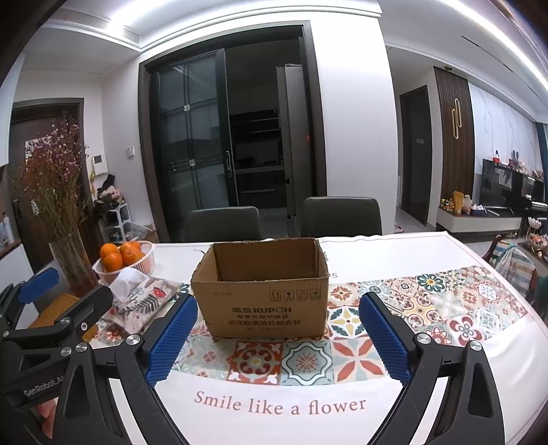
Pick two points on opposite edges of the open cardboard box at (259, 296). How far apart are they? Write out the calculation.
Actual span ≈ 20.8 cm
Edge pixels: (258, 240), (260, 340)
Span in pixels = √((260 - 258)² + (340 - 240)²) = 100 px
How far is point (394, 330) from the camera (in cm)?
7.7
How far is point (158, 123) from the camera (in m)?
1.486
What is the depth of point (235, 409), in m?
0.241
